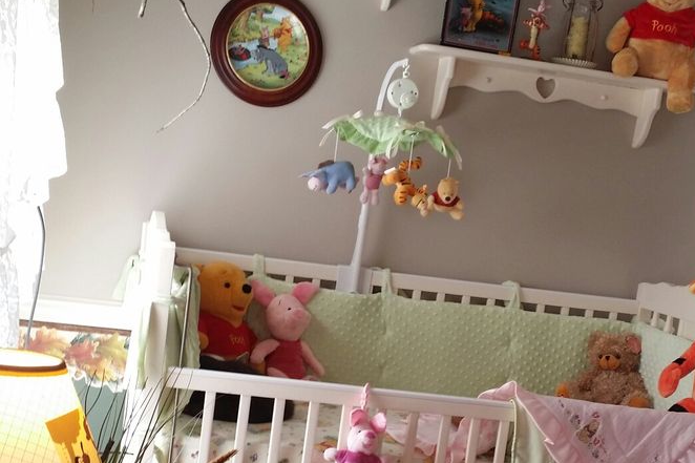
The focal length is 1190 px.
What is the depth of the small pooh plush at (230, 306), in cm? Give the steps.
Opposite edges: (226, 262), (228, 363)
Actual size ≈ 23.9 cm
Apparent size = √((228 - 226)² + (363 - 262)²) = 101 px
Depth = focal length × actual size / apparent size = 1190 × 23.9 / 101 = 281.6 cm
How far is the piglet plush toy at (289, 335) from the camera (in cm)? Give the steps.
Opposite edges: (300, 282), (299, 380)
Actual size ≈ 24.0 cm
Apparent size = √((300 - 299)² + (380 - 282)²) = 98 px
Depth = focal length × actual size / apparent size = 1190 × 24.0 / 98 = 291.4 cm
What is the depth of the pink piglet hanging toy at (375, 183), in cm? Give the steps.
Opposite edges: (379, 156), (368, 204)
Actual size ≈ 11.9 cm
Apparent size = √((379 - 368)² + (204 - 156)²) = 49 px
Depth = focal length × actual size / apparent size = 1190 × 11.9 / 49 = 289.0 cm
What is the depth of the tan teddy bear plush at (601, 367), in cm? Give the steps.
Opposite edges: (555, 391), (648, 391)
Actual size ≈ 24.3 cm
Apparent size = 648 - 555 = 93 px
Depth = focal length × actual size / apparent size = 1190 × 24.3 / 93 = 310.9 cm
